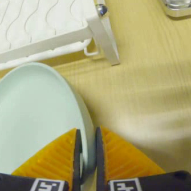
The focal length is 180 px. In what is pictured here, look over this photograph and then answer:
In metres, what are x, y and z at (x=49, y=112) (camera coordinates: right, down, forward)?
(-0.049, 0.022, 0.193)

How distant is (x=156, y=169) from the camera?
0.314 feet

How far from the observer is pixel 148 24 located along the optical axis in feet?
0.71

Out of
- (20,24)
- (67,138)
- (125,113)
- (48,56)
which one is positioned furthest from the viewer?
(20,24)

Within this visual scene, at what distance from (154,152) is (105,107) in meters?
0.07

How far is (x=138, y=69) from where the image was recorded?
7.81 inches

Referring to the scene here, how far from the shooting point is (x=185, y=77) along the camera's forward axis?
0.18 meters

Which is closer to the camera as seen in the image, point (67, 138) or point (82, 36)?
point (67, 138)

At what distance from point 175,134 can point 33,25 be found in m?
0.28

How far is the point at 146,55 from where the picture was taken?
0.20 m

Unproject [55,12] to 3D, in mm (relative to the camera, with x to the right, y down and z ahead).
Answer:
(-69, -158, 275)

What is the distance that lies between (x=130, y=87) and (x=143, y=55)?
0.05 meters

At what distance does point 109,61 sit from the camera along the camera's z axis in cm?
19.9

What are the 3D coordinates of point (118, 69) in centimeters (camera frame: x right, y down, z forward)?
(2.7, -3.3, 20.6)

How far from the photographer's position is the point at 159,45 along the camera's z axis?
202 millimetres

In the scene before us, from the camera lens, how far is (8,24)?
0.995 ft

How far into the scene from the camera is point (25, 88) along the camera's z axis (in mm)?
213

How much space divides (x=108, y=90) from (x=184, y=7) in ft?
0.51

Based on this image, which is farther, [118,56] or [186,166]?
[118,56]

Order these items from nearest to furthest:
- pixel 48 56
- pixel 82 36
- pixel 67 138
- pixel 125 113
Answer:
pixel 67 138, pixel 82 36, pixel 125 113, pixel 48 56

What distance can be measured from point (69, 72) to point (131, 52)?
0.08m

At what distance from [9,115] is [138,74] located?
170 millimetres

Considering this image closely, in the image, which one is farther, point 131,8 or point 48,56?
point 131,8
